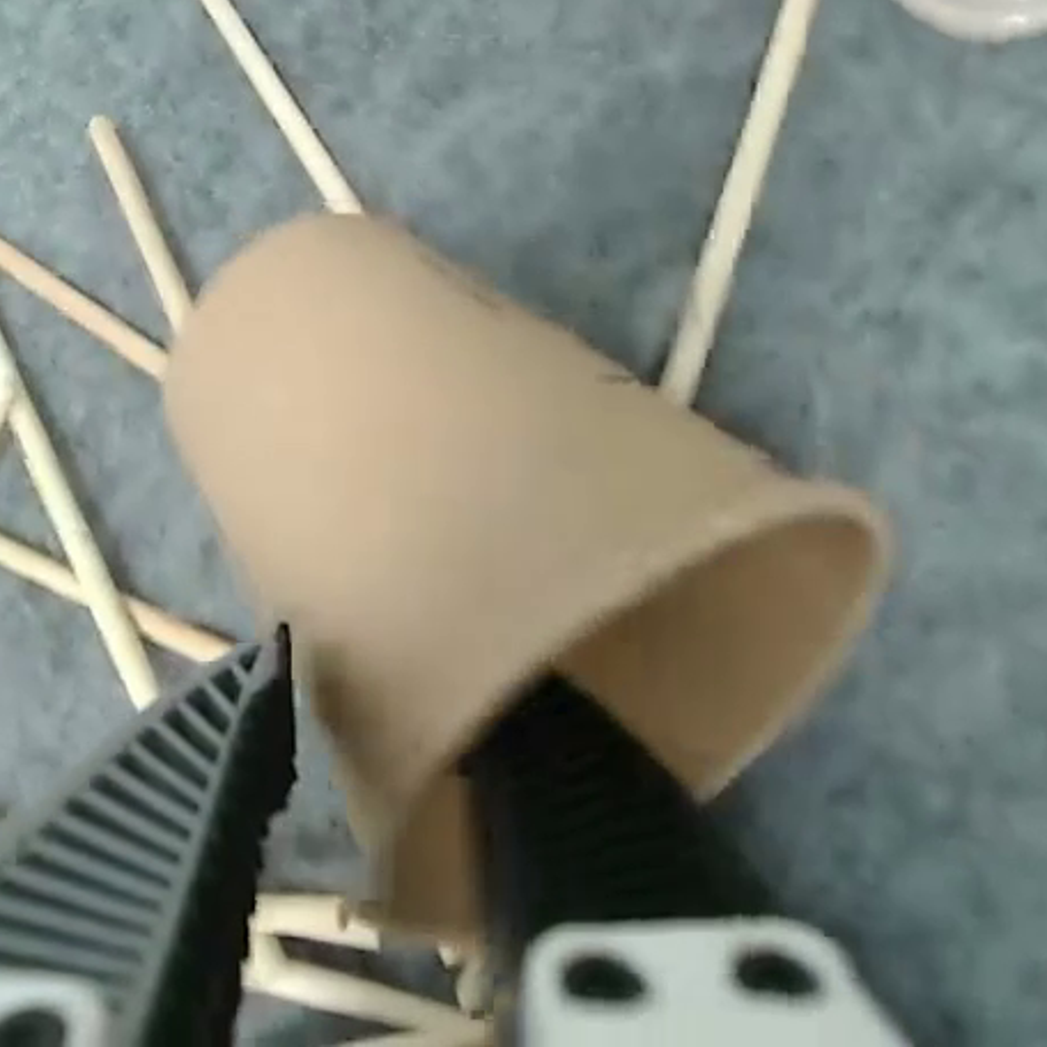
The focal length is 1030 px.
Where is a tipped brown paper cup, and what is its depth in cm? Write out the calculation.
Location: (453, 471)
Endpoints: (347, 782), (594, 352)
Span in pixels = √((594 − 347)² + (782 − 352)²) = 496 px
True span ≈ 6.2 cm
Depth = focal length × true span ÷ span in pixels = 1030 × 6.2 ÷ 496 = 12.9 cm
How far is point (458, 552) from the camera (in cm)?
11.5
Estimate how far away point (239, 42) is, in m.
0.24
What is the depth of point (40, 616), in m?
0.22
